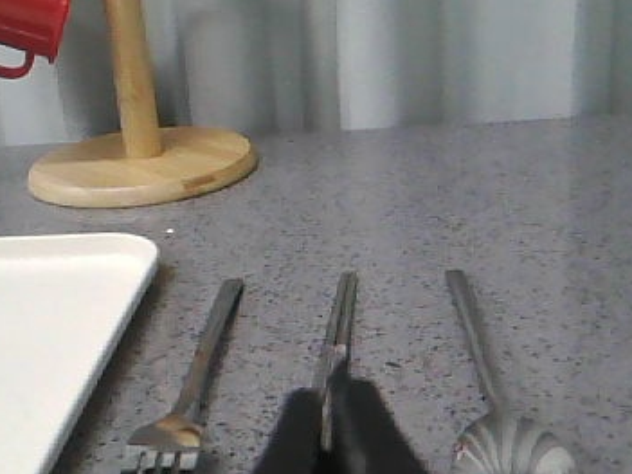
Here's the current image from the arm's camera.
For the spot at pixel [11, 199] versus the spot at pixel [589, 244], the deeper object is the spot at pixel [11, 199].
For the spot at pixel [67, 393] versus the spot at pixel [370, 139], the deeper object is the spot at pixel [370, 139].
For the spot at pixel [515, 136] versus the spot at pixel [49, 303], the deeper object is the spot at pixel [515, 136].
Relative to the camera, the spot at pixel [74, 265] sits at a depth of 17.5 inches.
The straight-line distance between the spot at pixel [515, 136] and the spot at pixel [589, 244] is 7.8 inches.
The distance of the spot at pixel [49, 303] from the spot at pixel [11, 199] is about 6.8 inches.
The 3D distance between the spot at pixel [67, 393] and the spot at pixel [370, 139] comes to 13.9 inches.
